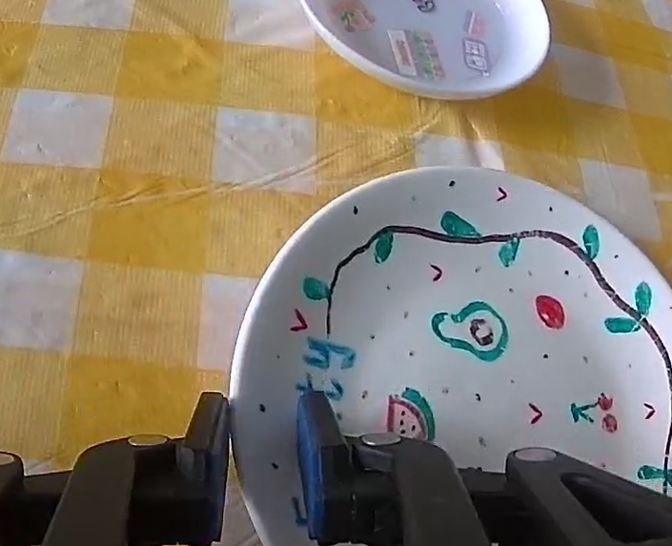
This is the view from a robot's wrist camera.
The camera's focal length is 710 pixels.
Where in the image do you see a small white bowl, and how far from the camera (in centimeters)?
(419, 1), 25.0 cm
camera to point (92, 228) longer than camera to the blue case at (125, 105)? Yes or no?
I'd need a view that shows the blue case, and this one doesn't.
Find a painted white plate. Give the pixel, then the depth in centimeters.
(477, 357), 18.6 cm
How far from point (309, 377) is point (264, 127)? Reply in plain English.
Close to 8.5 cm.
